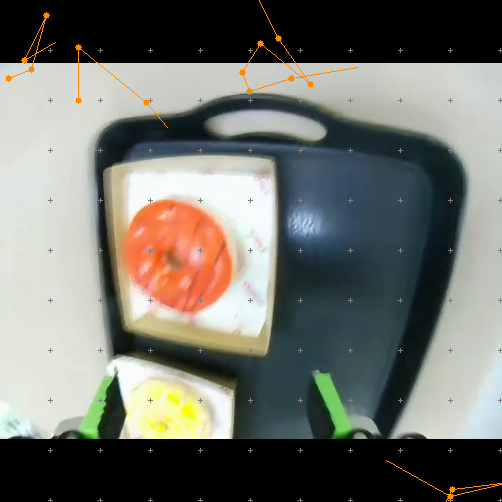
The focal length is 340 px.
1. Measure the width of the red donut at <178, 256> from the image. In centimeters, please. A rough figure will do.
About 9 cm.
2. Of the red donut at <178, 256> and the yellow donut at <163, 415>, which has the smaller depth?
The red donut.
